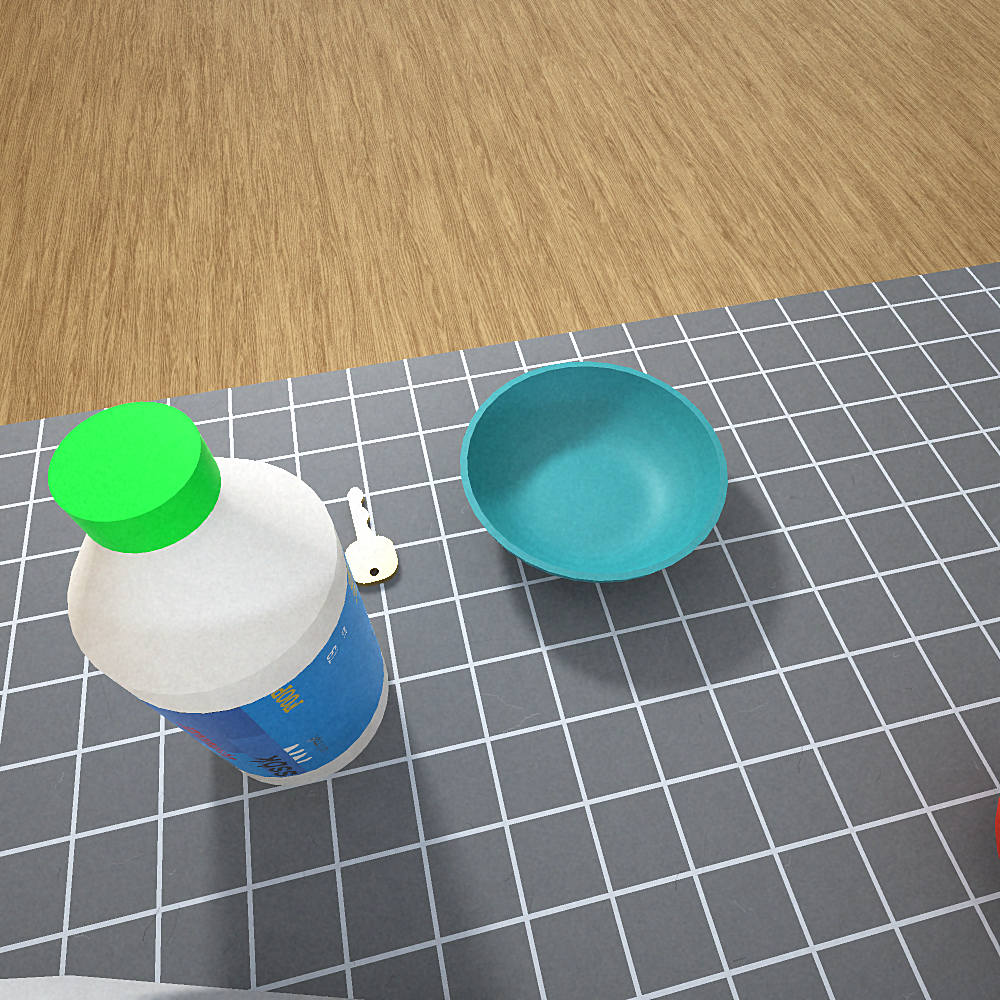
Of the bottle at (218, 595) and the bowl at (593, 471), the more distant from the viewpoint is the bowl.
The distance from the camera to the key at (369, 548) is 12.1 inches.
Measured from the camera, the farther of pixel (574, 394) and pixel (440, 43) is pixel (440, 43).
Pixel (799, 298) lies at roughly 15.7 inches from the camera.
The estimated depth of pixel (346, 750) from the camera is 10.0 inches.
